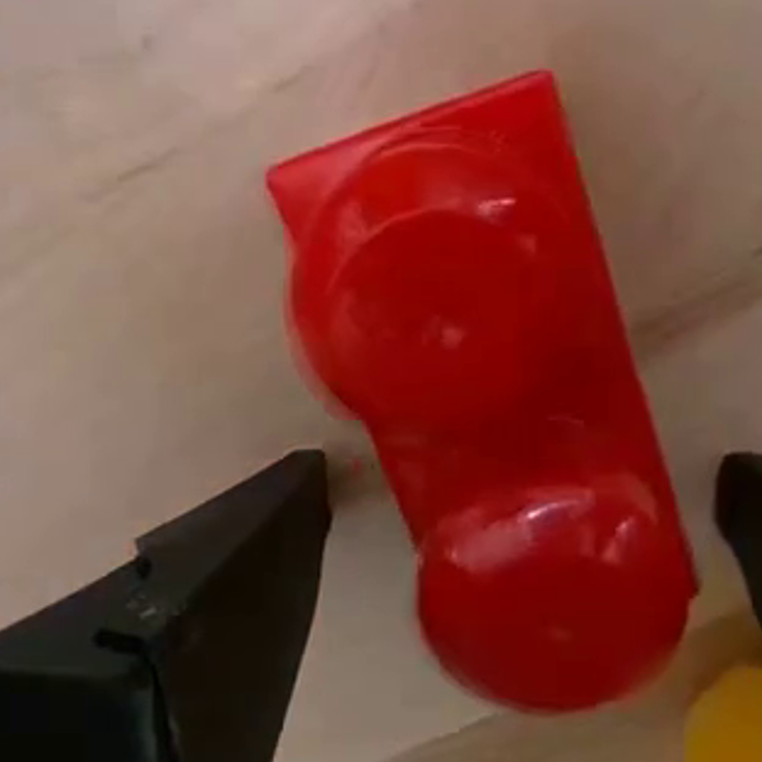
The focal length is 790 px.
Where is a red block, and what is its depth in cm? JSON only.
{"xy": [453, 306], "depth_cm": 6.4}
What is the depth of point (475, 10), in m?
0.087
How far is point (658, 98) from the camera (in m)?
0.089
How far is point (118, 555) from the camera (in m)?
0.114
